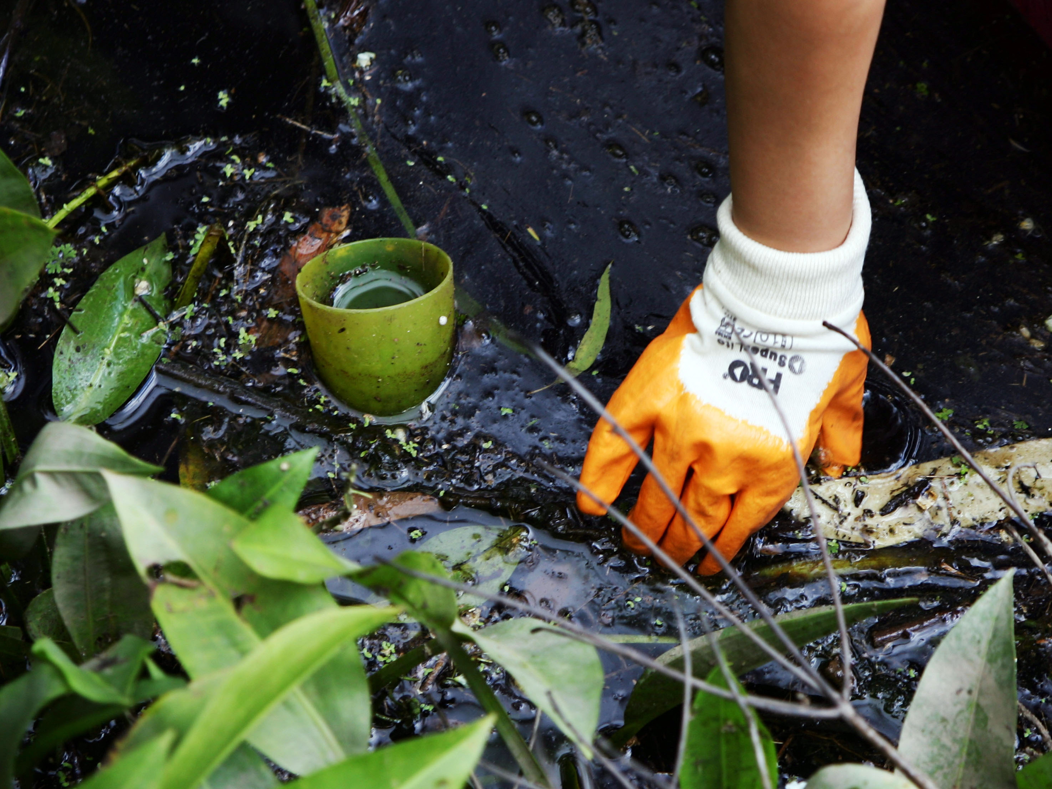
**Question:** Give me the range from the camera to the spot at [1013, 457]. Use metres. Round it.
**Answer:** roughly 0.58 m

**Question:** Work out how far the orange and white glove near [732, 396] is from the camera's viewpoint. Use metres. Round it.
**Answer:** roughly 0.55 m

**Question:** delta depth the spot at [183, 34] vs the submerged leaf near [738, 657]? Use metres. Round it.
**Answer:** roughly 0.32 m

